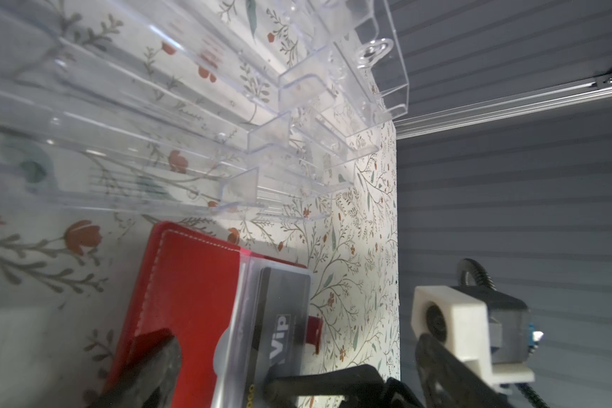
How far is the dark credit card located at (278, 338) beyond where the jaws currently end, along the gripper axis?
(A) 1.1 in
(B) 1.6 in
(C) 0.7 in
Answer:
(B)
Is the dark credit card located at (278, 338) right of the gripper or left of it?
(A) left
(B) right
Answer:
(A)
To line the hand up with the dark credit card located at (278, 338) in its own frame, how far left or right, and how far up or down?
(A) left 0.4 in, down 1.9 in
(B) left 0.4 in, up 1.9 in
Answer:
(A)
